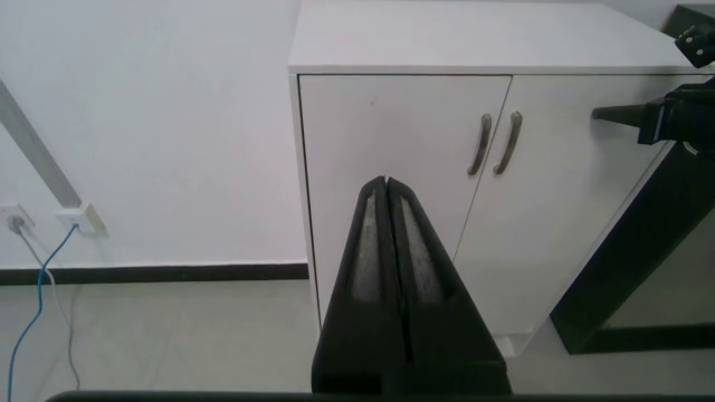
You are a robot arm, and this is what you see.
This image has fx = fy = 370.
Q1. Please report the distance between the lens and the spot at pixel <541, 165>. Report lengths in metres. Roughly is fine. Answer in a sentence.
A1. Looking through the camera, the spot at pixel <541, 165> is about 0.54 m away.

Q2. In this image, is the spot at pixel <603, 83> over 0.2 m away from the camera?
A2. yes

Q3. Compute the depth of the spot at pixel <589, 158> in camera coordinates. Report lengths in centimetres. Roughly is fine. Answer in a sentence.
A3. Seen from the camera, the spot at pixel <589, 158> lies at a depth of 54 cm.

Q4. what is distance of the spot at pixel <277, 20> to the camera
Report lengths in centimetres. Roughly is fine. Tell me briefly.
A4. The spot at pixel <277, 20> sits 66 cm from the camera.

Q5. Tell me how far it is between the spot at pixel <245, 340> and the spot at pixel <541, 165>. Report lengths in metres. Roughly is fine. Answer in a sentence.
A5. As the crow flies, the spot at pixel <245, 340> to the spot at pixel <541, 165> is 0.89 m.

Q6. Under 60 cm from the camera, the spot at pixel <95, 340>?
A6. no

